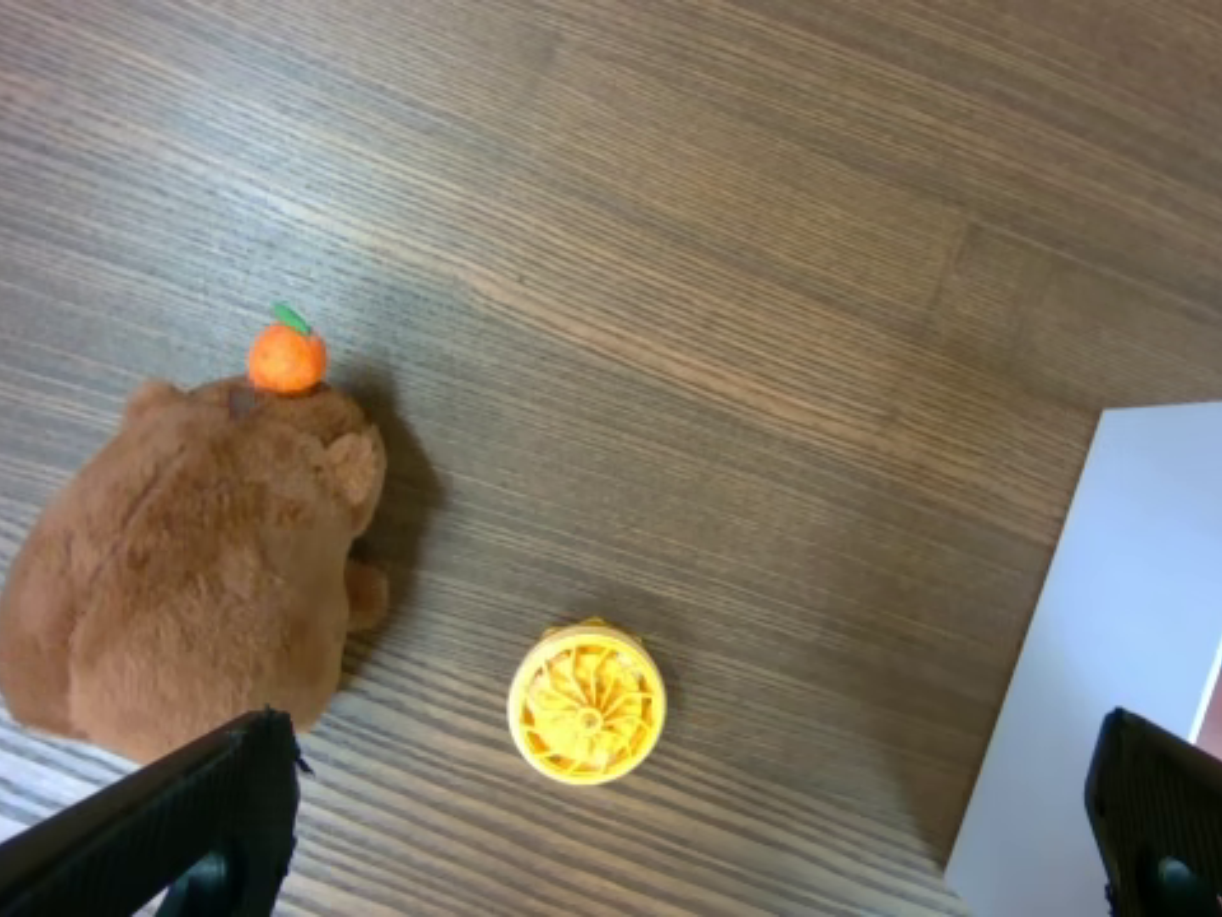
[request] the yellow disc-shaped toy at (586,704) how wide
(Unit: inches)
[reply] 2.0 in, roughly.
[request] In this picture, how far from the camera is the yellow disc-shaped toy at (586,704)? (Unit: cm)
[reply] It's roughly 26.5 cm from the lens.
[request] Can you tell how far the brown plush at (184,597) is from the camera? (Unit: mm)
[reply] 197 mm from the camera.
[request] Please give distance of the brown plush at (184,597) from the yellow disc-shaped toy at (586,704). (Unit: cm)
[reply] ~12.0 cm
